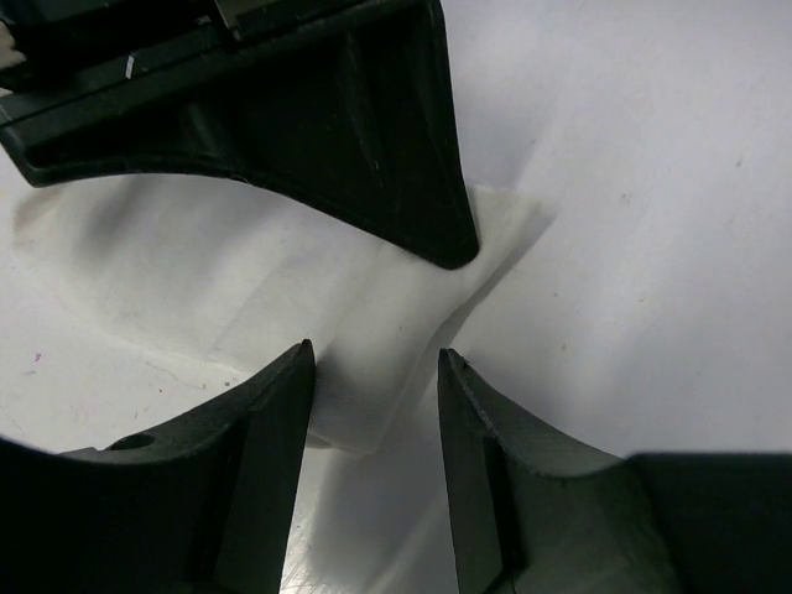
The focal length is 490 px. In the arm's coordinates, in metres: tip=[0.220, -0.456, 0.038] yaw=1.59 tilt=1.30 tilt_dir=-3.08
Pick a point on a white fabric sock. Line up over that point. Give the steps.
White fabric sock: pixel (202, 269)
Going straight down, the gripper lands at: (378, 363)
Error right in the image ≈ -0.076 m
Error up in the image ≈ 0.045 m
Image right, in the arm's axes = (cos(yaw), sin(yaw)) = (cos(1.59), sin(1.59)) = (-0.019, 1.000)
Image up, in the arm's axes = (-sin(yaw), cos(yaw)) = (-1.000, -0.019)
Move = error right × image right + error up × image up = -0.076 × (-0.019, 1.000) + 0.045 × (-1.000, -0.019) = (-0.044, -0.077) m
New position = tip + move = (0.220, -0.456) + (-0.044, -0.077) = (0.176, -0.533) m
Distance to move = √((-0.044)² + (-0.077)²) = 0.089 m
Lined up before moving (within 0.02 m)? 0.089 ≥ 0.02, so no
